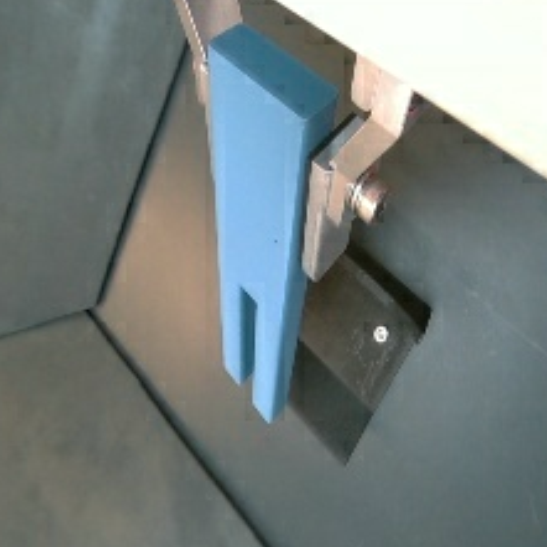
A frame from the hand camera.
Question: Give me the range from the camera to the spot at x=100, y=8.
Answer: The camera is 13.4 in from the spot at x=100, y=8.

Question: Would you say the spot at x=461, y=332 is behind the spot at x=268, y=77, depth-wise, from the camera's view? Reply YES or NO.
Answer: YES.

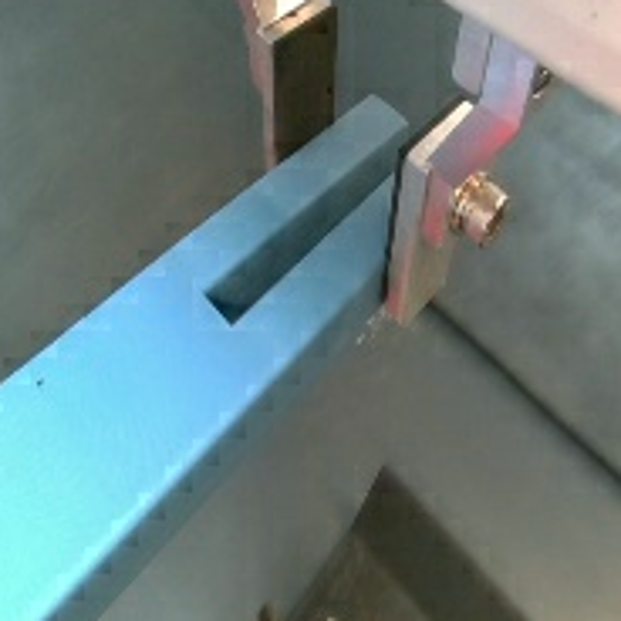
Question: Give me the range from the camera to the spot at x=420, y=491.
Answer: The camera is 13.9 in from the spot at x=420, y=491.

Question: Would you say the spot at x=302, y=521 is behind the spot at x=602, y=55, depth-wise, from the camera's view? Reply YES or NO.
Answer: YES.

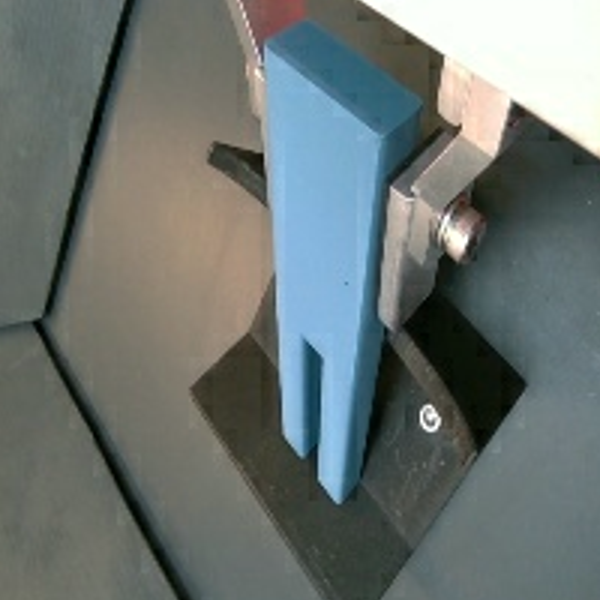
Question: Give me the range from the camera to the spot at x=565, y=16.
Answer: The camera is 2.6 in from the spot at x=565, y=16.

Question: Would you say the spot at x=313, y=376 is behind the spot at x=181, y=139, depth-wise, from the camera's view? Reply YES or NO.
Answer: NO.

